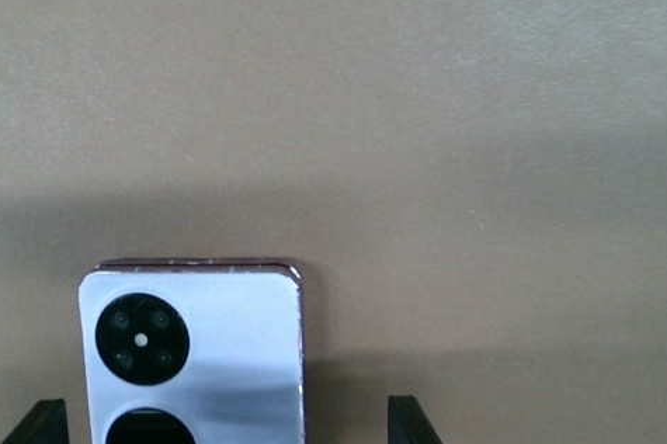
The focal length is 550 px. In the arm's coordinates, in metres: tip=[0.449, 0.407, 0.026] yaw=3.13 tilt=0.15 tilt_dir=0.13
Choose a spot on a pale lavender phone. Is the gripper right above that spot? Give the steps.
Pale lavender phone: at (194, 392)
Where the gripper would land: (231, 402)
Offset right in the picture ≈ -0.011 m
Offset up in the picture ≈ 0.003 m
Picture right, in the arm's axes = (cos(yaw), sin(yaw)) = (cos(3.13), sin(3.13)) = (-1.000, 0.012)
Picture up, in the arm's axes = (-sin(yaw), cos(yaw)) = (-0.012, -1.000)
Move = offset right × picture right + offset up × picture up = -0.011 × (-1.000, 0.012) + 0.003 × (-0.012, -1.000) = (0.011, -0.003) m
Target = tip + move = (0.449, 0.407) + (0.011, -0.003) = (0.460, 0.404) m
Distance to move = √(0.011² + (-0.003)²) = 0.011 m
Lined up (within 0.02 m)? 0.011 < 0.02, so yes
